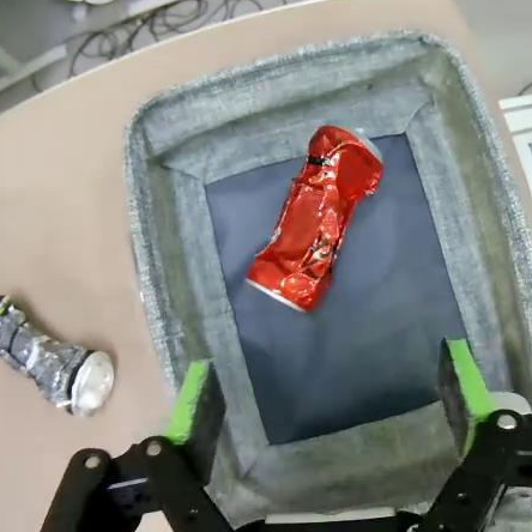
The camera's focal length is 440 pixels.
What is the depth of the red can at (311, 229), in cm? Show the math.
Actual size ≈ 11.5 cm
Edges: (277, 299), (357, 137)
Size in pixels = √((357 − 277)² + (299 − 137)²) = 181 px
Depth = focal length × actual size / size in pixels = 440 × 11.5 / 181 = 28.0 cm
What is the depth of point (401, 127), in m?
0.315
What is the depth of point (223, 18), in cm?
127.4
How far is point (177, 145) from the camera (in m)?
0.289
